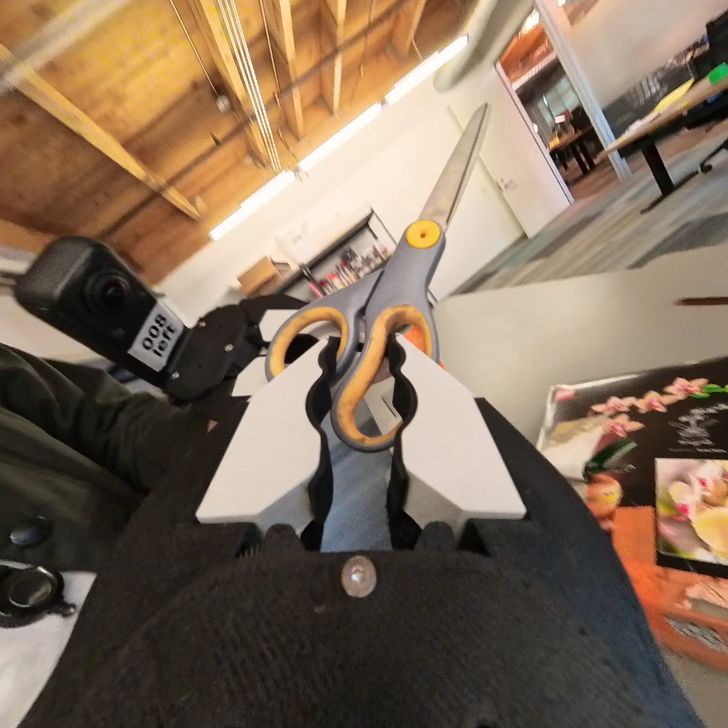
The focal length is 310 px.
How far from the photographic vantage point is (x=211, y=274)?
4.488 m

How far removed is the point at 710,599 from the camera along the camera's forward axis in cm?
18.7

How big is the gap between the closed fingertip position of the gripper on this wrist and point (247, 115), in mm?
4065

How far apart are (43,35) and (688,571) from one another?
85.59 inches

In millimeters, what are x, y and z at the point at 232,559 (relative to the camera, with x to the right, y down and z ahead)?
(-24, 36, 56)

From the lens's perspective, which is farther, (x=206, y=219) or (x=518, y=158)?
(x=518, y=158)

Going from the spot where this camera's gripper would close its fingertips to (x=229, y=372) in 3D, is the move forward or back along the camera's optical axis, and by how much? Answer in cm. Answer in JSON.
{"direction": "forward", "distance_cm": 3.3}

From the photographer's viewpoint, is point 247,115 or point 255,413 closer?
point 255,413

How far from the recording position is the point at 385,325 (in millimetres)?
144

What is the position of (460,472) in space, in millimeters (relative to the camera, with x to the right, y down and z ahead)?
(23, 26, 72)

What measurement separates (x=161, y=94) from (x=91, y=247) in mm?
3801

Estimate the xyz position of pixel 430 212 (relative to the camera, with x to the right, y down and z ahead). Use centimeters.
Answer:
(3.4, -7.6, 15.4)

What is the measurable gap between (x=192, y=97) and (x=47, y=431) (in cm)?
390.4

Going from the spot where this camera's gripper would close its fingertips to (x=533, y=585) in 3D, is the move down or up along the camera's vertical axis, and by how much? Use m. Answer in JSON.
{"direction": "down", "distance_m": 0.049}

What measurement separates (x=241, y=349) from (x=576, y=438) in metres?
0.346

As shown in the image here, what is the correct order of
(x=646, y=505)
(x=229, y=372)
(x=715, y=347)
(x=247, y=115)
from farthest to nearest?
(x=247, y=115)
(x=715, y=347)
(x=646, y=505)
(x=229, y=372)

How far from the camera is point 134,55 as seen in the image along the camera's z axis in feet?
7.511

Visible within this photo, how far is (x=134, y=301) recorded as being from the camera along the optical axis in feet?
0.561

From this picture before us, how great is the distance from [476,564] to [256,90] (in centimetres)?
352.5

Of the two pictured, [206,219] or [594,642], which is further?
[206,219]

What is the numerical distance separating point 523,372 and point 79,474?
694 millimetres

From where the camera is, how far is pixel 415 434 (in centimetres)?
8.2

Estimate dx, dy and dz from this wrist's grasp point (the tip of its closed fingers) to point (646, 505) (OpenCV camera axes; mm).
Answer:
(230, 127, 93)

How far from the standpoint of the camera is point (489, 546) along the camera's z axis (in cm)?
5.8

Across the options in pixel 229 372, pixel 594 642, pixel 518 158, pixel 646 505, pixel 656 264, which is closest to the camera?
pixel 594 642

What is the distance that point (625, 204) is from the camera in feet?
10.957

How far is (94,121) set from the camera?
2.490 meters
